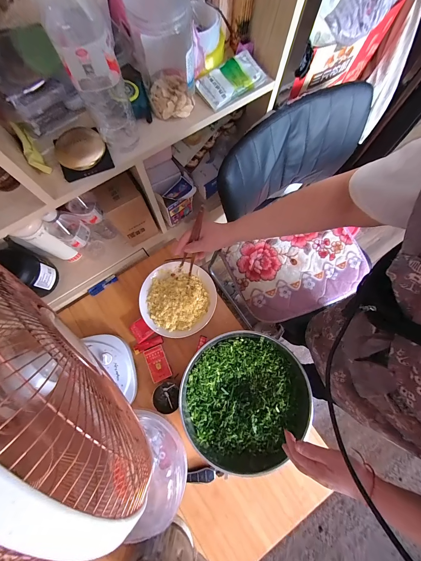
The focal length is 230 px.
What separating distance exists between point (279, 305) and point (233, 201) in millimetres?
401

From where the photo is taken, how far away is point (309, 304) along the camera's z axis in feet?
2.58

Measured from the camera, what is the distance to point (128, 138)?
0.40 meters

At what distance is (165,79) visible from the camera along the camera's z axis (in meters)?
0.41

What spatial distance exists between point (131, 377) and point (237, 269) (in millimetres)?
480

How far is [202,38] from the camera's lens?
1.225ft

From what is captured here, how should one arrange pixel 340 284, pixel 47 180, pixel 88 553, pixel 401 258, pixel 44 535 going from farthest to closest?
pixel 340 284, pixel 47 180, pixel 401 258, pixel 88 553, pixel 44 535

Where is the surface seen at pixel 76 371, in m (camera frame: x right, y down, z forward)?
(-0.166, 0.113, 0.283)

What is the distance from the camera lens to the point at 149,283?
61.7 cm

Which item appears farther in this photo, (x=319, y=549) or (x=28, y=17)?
(x=319, y=549)

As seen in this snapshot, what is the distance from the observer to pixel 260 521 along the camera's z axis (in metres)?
0.55

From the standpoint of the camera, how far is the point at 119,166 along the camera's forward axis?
39.7 cm

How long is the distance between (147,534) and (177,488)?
119mm

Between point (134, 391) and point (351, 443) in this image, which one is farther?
point (351, 443)

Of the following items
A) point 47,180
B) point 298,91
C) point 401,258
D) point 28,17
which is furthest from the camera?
point 298,91

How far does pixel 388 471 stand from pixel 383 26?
169.7 centimetres

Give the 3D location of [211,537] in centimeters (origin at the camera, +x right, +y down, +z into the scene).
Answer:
(0.3, 61.8, 55.0)

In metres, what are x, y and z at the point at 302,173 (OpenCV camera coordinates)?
(0.279, -0.324, 0.691)

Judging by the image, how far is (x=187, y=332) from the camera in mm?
587

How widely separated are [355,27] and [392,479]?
5.549ft

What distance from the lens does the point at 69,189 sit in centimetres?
38.2

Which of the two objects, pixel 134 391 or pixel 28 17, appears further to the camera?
pixel 134 391

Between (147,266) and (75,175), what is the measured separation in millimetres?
341
